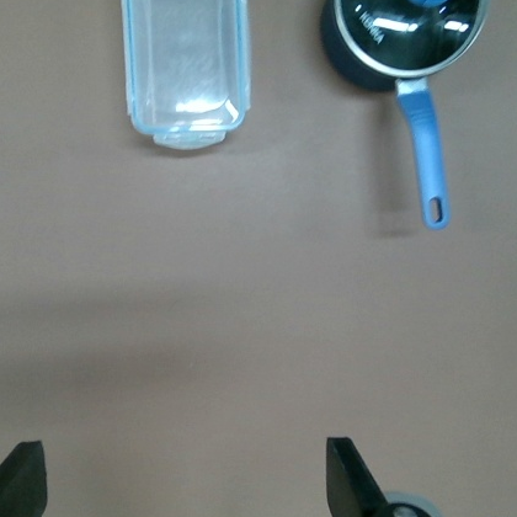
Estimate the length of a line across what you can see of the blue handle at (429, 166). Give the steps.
True span ~ 17.3 cm
Edge pixels: (411, 80), (442, 228)
Span in the image = sqrt((442 - 411)**2 + (228 - 80)**2) = 151 px
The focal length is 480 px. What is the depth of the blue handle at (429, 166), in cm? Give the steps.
Distance = focal length * true span / span in the image = 480 * 17.3 / 151 = 55.0 cm
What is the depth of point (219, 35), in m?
0.548
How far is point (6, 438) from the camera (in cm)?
65.2
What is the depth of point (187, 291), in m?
0.635
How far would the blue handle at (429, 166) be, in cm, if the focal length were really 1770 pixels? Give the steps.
Distance = focal length * true span / span in the image = 1770 * 17.3 / 151 = 202.8 cm
